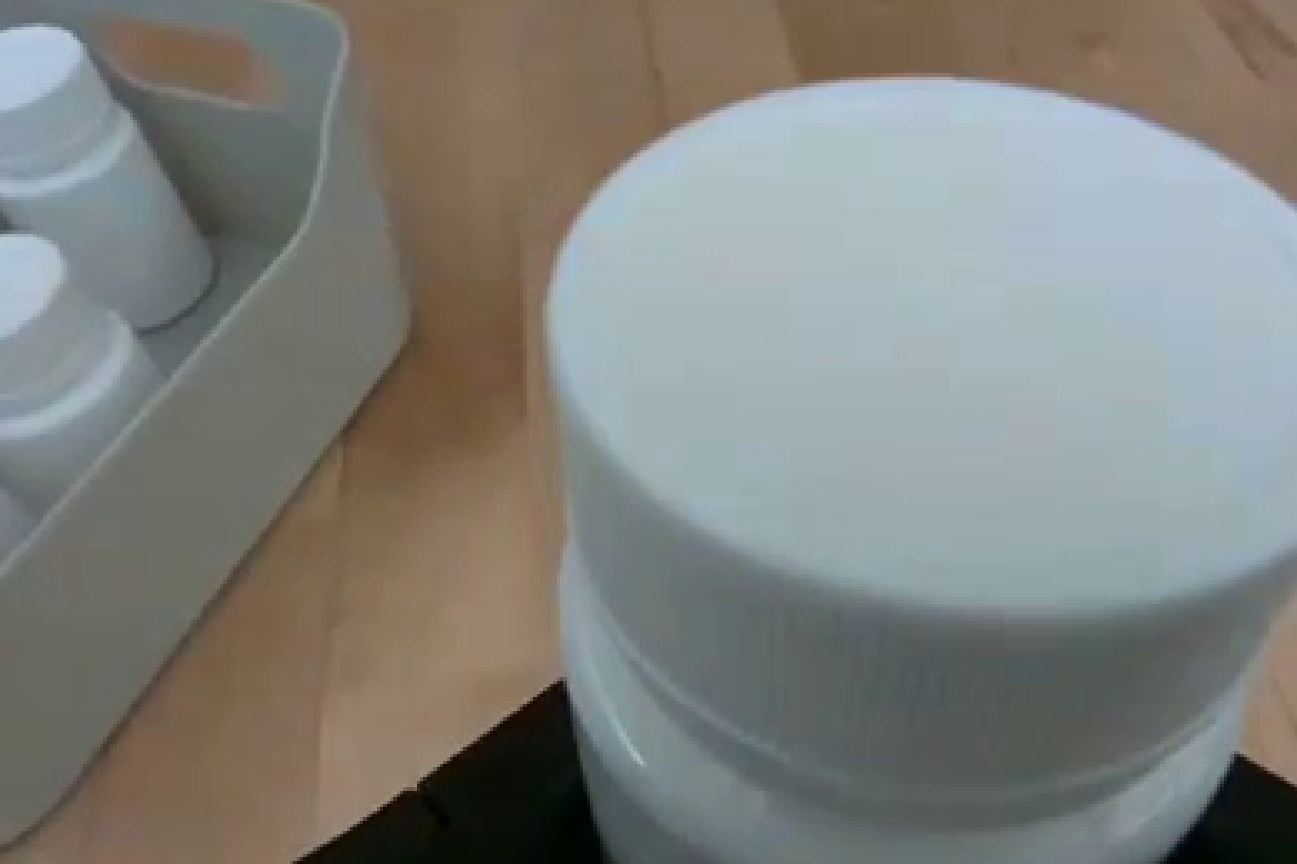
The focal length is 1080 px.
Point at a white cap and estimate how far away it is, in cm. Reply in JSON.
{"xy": [968, 348], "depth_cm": 5.4}
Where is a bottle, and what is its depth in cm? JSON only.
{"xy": [65, 165], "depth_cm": 25.6}
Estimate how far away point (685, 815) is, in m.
0.063
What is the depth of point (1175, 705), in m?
0.052
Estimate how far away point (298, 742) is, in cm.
22.7
